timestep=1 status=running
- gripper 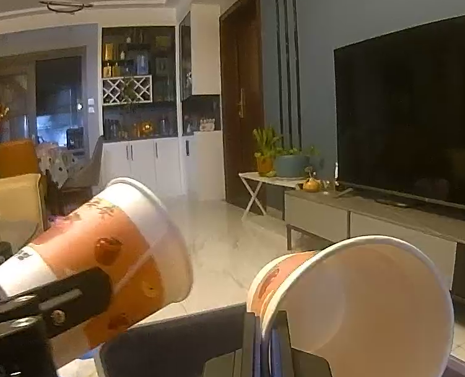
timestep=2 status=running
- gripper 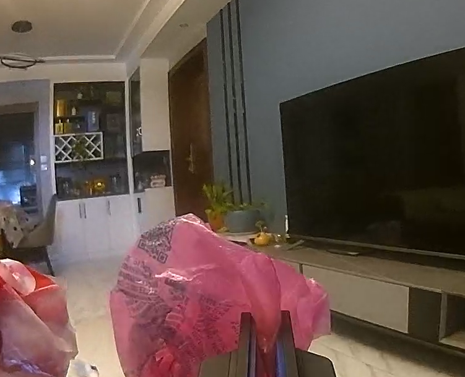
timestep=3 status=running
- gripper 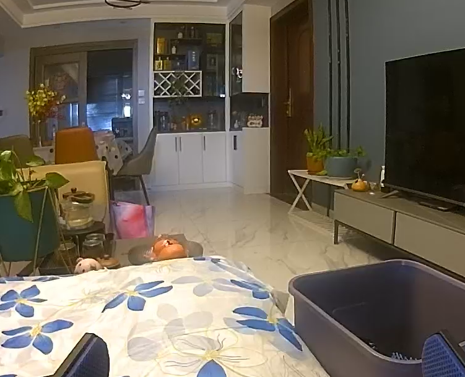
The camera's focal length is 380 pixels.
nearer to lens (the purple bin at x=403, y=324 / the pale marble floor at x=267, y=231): purple bin
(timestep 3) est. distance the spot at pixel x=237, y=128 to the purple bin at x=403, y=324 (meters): 4.69
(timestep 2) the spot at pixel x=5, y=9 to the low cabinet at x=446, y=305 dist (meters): 4.06
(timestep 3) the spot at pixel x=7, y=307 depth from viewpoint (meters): 0.47
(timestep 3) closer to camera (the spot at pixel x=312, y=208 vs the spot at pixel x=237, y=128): spot at pixel x=312, y=208
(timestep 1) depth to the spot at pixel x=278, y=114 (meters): 3.27
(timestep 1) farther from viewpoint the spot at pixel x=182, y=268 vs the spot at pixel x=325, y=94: spot at pixel x=325, y=94
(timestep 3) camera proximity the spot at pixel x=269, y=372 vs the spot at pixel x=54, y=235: spot at pixel x=269, y=372
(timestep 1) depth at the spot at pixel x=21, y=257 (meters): 0.15
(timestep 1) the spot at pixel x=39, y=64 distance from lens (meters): 4.50
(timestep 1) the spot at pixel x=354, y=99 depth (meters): 2.04
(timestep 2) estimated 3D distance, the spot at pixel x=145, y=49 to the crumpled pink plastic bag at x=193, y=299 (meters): 4.54
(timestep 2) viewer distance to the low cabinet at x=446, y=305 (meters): 1.12
